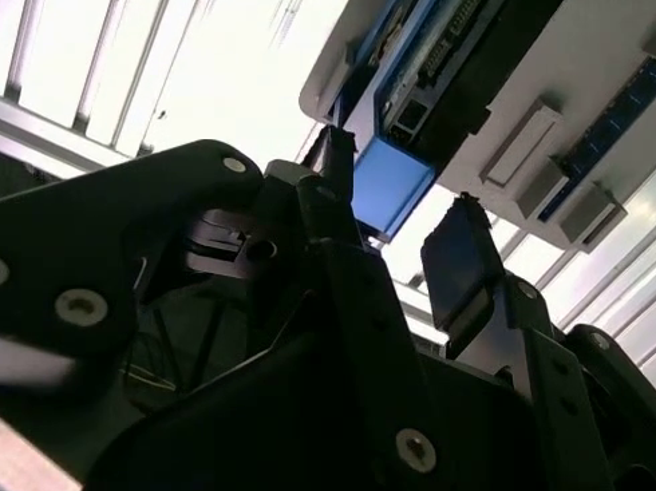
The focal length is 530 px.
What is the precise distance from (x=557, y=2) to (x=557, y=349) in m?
0.090

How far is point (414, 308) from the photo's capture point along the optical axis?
391 millimetres

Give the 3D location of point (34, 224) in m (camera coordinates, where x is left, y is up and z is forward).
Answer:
(0.040, 0.003, 0.074)

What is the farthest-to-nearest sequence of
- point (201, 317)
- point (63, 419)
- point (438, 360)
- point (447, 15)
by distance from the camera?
1. point (201, 317)
2. point (447, 15)
3. point (438, 360)
4. point (63, 419)

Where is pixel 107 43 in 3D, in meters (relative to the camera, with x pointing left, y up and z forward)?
(0.123, 0.113, 0.299)

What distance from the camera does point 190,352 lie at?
4.781ft

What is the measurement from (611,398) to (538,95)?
229mm

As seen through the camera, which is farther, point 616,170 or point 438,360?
point 616,170

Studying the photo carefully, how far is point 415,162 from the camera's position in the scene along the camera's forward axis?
153 millimetres

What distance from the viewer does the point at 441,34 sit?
0.460 ft

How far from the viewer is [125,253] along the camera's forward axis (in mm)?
79

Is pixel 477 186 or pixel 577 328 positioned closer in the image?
pixel 577 328

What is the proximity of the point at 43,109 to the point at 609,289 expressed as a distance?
39.4 centimetres

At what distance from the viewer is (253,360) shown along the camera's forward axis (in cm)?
7.8

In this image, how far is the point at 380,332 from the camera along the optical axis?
79 mm

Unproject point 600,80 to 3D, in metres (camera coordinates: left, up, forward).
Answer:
(-0.153, 0.092, 0.283)

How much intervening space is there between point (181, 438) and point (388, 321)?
0.034 metres

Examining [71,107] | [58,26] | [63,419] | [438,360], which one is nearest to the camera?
[63,419]

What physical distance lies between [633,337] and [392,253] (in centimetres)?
20.5

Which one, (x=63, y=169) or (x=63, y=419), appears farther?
(x=63, y=169)

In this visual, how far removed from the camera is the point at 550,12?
0.430 ft

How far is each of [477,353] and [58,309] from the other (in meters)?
0.082

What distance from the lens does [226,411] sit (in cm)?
6.8
